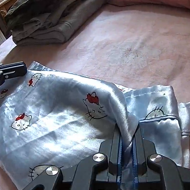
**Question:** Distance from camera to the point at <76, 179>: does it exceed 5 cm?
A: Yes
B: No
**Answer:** A

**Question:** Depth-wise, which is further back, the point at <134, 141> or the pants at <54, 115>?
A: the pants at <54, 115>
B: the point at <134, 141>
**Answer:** A

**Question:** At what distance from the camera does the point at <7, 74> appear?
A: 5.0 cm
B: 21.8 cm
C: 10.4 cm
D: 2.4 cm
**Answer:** B

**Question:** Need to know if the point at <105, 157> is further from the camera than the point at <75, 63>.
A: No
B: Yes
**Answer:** A

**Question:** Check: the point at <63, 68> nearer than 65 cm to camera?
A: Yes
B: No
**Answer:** A

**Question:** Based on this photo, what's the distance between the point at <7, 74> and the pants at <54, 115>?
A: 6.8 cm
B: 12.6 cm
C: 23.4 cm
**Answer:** B

